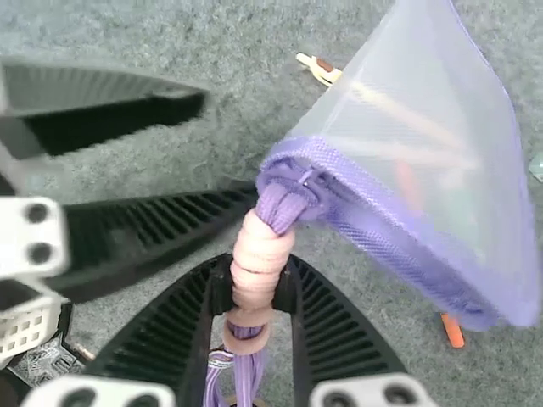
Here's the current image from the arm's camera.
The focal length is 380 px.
[request] Need depth of pixel (x=271, y=37) from the camera.
[reply] 295 millimetres.
[request] Quick one: depth of pixel (x=11, y=290)?
[reply] 100 millimetres.
[request] Looking at this photo, what's the depth of pixel (x=221, y=164)?
[reply] 288 millimetres.
[request] What is the depth value of pixel (x=271, y=235)?
[reply] 107 millimetres.
[request] Depth check: is pixel (x=337, y=300) in front of pixel (x=428, y=362) from the camera's point of view?
[reply] Yes.
[request] Compute the norm of the vector from pixel (x=271, y=37) to pixel (x=221, y=164).
[reply] 105 millimetres.
[request] In this picture, how far from the camera is pixel (x=166, y=55)?
[reply] 294 millimetres.
